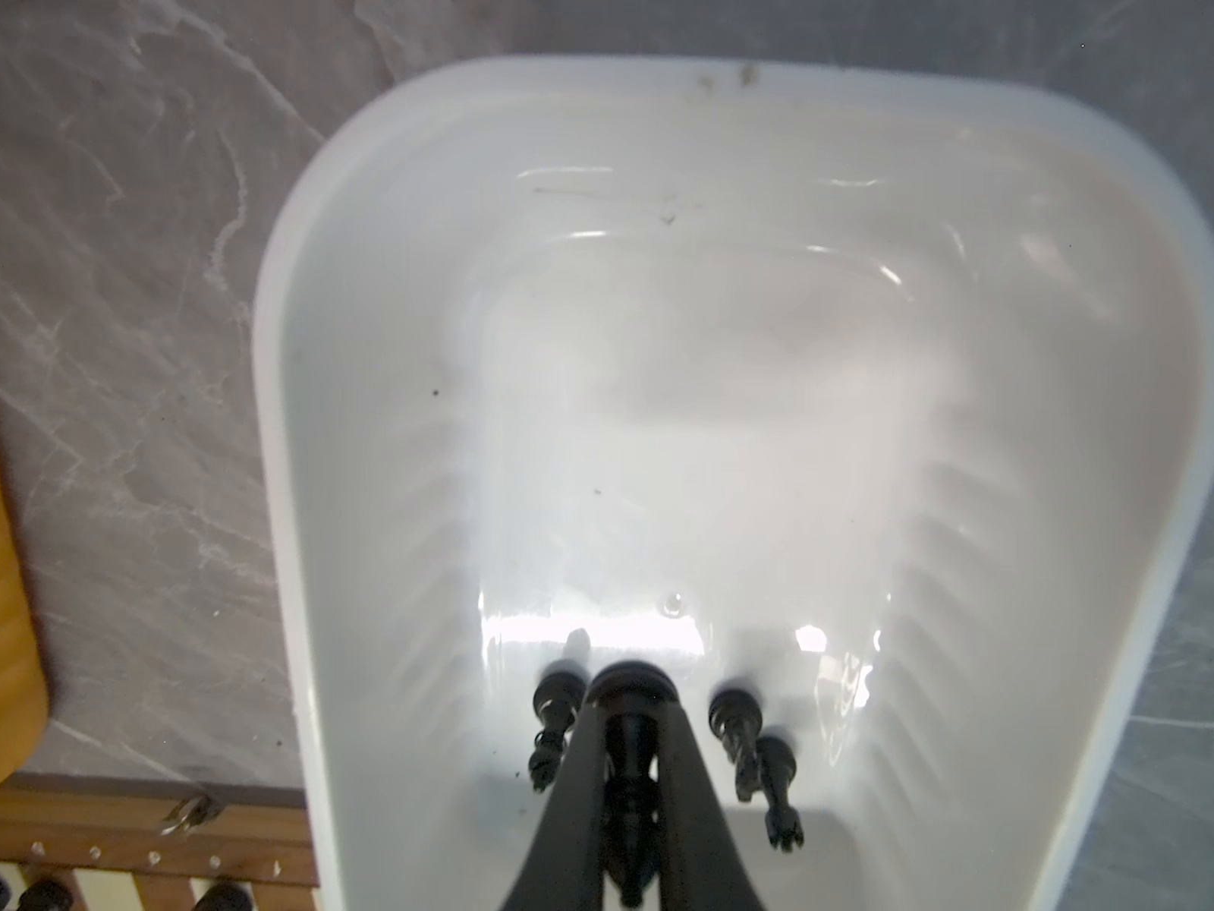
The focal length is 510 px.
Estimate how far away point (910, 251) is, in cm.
13.4
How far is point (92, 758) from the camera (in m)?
0.210
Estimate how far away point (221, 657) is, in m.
0.192
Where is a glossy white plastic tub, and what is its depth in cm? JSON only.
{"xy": [746, 371], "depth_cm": 14.7}
